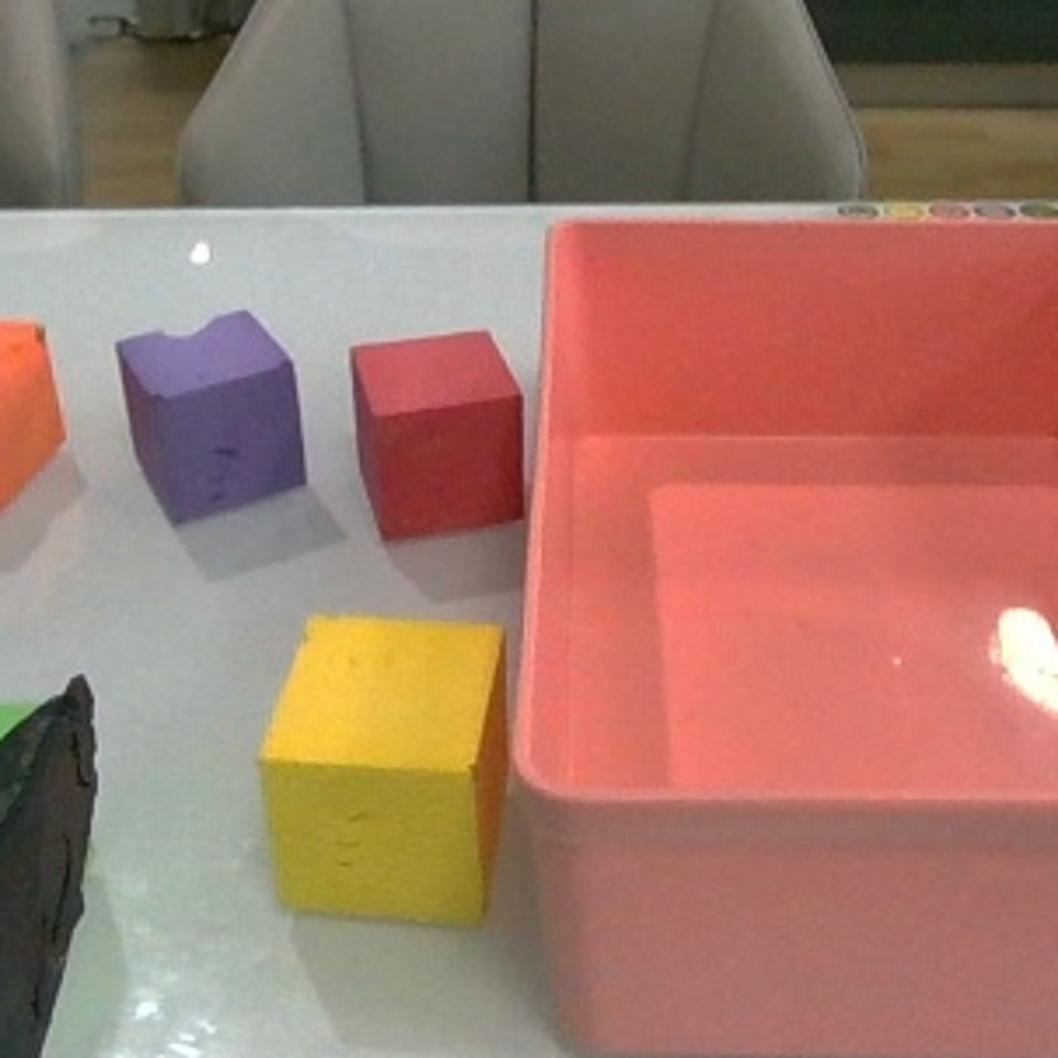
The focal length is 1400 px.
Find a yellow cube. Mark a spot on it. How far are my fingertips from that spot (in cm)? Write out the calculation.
Where the fingertips would meet: pixel (612, 713), depth ≈ 10.0 cm
Yellow cube: pixel (389, 766), depth ≈ 37.1 cm
Ahead = object depth - fingertip depth = 37.1 - 10.0 = 27.1 cm
Right of the fingertips ≈ -3.8 cm
Down from the fingertips ≈ 7.5 cm
Total distance = √(ahead² + right² + down²) = √(27.1² + (-3.8)² + 7.5²) = 28.4 cm
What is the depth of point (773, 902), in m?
0.327
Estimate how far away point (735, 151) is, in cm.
101.2
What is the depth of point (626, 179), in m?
1.062
